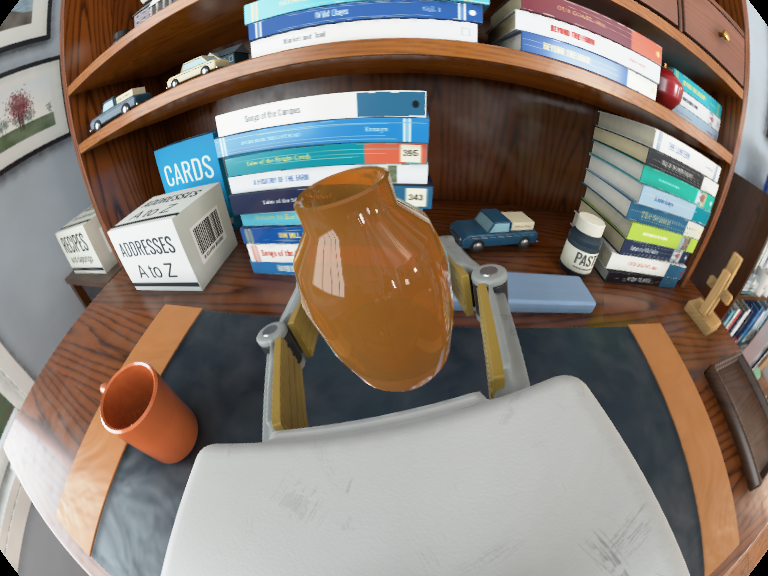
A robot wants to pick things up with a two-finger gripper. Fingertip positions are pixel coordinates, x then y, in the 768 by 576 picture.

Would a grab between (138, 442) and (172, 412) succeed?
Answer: No

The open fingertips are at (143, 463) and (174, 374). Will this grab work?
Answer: Yes

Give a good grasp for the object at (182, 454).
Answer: [[123, 454], [175, 375]]

